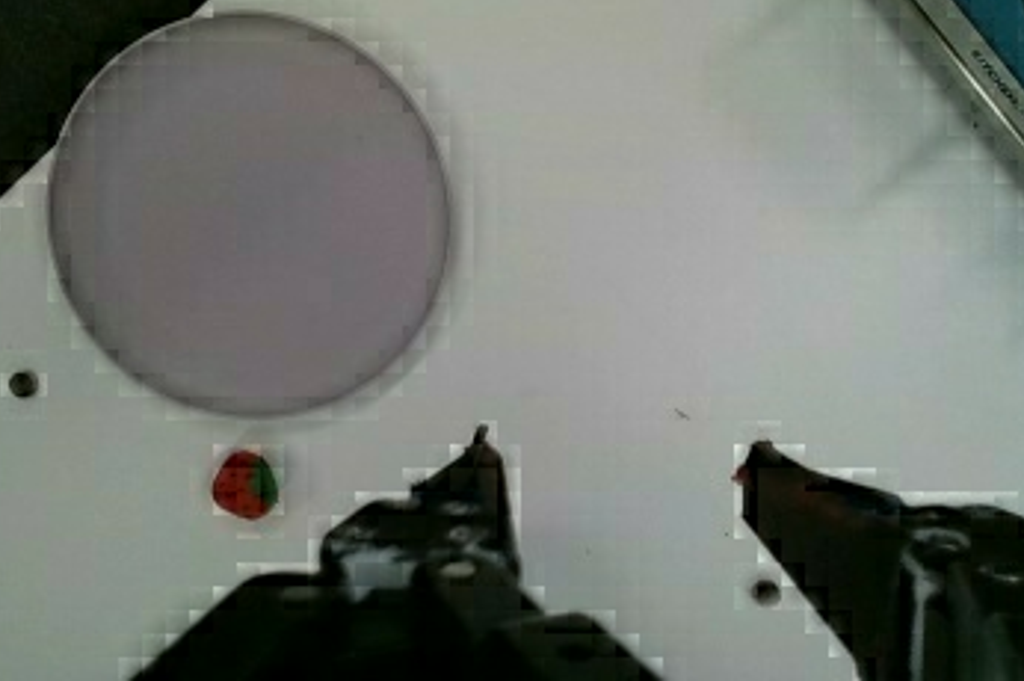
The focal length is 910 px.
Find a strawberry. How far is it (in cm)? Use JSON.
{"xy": [247, 484], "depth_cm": 54.4}
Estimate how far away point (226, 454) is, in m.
0.552
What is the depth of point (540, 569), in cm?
55.1
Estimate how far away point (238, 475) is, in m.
0.544
